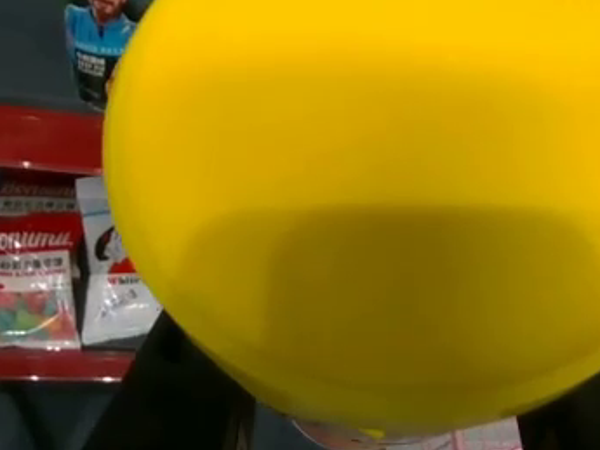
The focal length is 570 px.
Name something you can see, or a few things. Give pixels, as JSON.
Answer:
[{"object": "yellow-lidded red can", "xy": [409, 162]}]

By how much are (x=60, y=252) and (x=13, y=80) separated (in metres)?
0.385

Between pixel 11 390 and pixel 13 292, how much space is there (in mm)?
407

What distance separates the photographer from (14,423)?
1002mm

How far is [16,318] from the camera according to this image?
70.0 centimetres

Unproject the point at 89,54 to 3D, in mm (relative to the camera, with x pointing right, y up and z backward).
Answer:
(-121, 99, -339)

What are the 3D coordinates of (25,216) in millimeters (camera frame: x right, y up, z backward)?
(-347, 11, -750)

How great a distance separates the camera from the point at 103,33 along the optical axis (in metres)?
0.326

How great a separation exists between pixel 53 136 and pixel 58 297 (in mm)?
394

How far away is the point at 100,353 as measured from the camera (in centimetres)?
71.4

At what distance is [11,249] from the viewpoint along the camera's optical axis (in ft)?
2.358

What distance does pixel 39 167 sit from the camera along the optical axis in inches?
15.10

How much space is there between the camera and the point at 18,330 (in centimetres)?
69.6

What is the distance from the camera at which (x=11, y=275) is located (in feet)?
2.331
